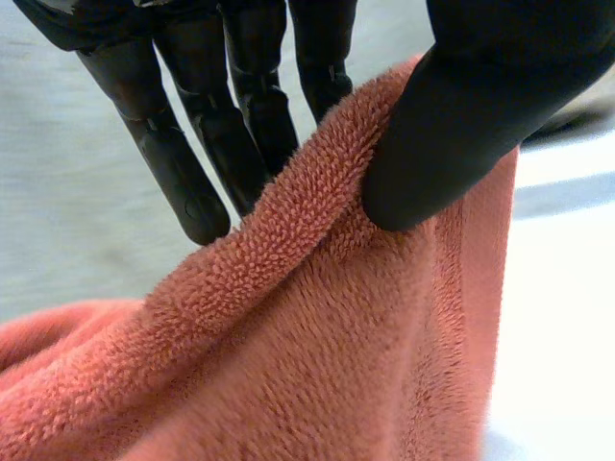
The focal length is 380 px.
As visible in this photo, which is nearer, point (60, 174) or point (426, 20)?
point (60, 174)

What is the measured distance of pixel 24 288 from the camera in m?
0.499

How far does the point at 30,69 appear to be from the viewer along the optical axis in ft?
1.709

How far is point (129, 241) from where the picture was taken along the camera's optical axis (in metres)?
0.586

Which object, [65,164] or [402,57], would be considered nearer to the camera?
[65,164]

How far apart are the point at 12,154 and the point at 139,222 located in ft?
0.602

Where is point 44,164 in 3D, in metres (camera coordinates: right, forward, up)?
(-0.369, 0.523, 0.097)

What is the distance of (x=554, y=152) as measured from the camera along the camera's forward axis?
44.6cm

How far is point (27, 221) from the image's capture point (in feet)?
1.662

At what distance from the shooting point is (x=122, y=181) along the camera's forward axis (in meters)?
0.586

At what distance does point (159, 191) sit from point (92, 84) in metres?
0.185

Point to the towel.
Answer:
(317, 375)

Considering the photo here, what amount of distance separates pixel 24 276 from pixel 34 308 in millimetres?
46

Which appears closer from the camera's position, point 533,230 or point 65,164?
point 533,230

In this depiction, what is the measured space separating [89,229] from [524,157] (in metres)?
0.606

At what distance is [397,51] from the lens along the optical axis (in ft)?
3.479

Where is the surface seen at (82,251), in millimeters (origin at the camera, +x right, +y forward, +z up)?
(-329, 545, -25)

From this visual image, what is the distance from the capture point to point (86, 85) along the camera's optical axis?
562 millimetres
